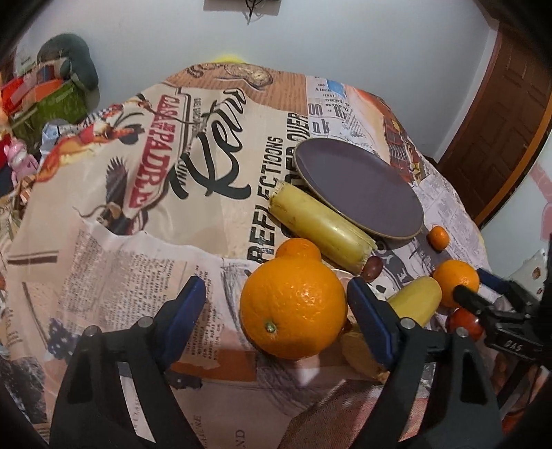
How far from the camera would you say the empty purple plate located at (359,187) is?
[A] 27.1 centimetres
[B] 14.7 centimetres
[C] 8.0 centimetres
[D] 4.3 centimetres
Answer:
[A]
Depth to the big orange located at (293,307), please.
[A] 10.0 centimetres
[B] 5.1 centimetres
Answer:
[A]
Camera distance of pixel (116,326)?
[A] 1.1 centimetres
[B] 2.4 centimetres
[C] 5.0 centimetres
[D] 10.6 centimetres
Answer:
[D]
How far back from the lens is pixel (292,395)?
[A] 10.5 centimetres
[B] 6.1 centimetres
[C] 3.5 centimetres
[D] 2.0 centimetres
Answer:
[A]
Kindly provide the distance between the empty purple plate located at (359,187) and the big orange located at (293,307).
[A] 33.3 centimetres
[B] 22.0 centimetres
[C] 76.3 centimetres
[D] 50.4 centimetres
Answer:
[B]
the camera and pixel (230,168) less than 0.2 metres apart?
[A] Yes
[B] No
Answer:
[B]
